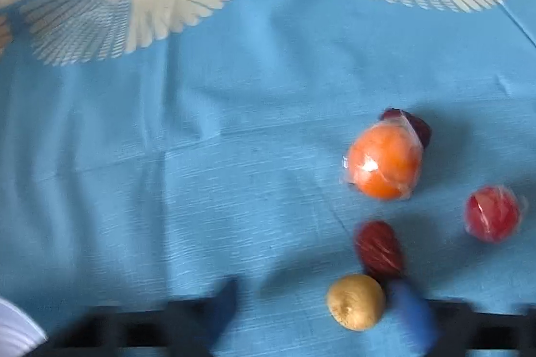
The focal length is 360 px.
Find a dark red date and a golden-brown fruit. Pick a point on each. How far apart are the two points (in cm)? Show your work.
Dark red date: pixel (378, 250), depth ≈ 16.7 cm
Golden-brown fruit: pixel (355, 301), depth ≈ 15.0 cm
Difference in the image plane ≈ 2.4 cm
Depth difference = 16.7 - 15.0 = 1.7 cm
Straight-line distance = √(difference in the image plane² + depth difference²) = √(2.4² + 1.7²) = 2.9 cm
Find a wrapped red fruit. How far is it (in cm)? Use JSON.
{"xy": [493, 214], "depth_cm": 16.8}
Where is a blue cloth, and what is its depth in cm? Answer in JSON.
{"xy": [185, 163], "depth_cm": 20.1}
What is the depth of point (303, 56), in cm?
24.2
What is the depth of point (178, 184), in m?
0.195
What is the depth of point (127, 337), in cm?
7.6
